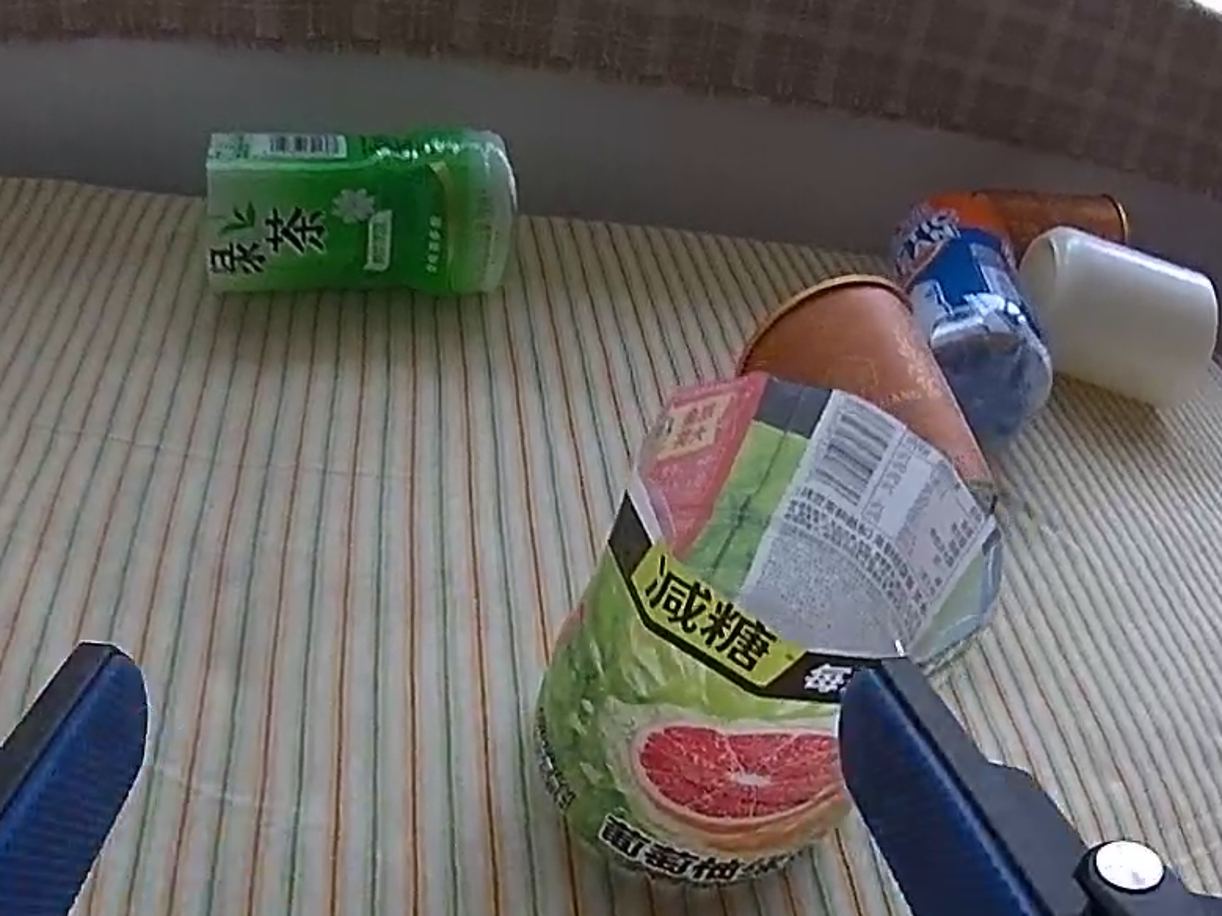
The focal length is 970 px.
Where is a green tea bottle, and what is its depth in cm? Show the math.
Location: (361, 210)
Edges: (204, 212), (516, 212)
Size in the image = 516 - 204 = 312 px
Real size ≈ 11.6 cm
Depth = focal length · real size / size in the image = 970 · 11.6 / 312 = 36.1 cm
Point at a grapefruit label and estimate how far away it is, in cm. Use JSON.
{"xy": [730, 683], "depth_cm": 16.4}
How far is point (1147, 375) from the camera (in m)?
0.39
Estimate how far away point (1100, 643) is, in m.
0.29
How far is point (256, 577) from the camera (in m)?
0.27
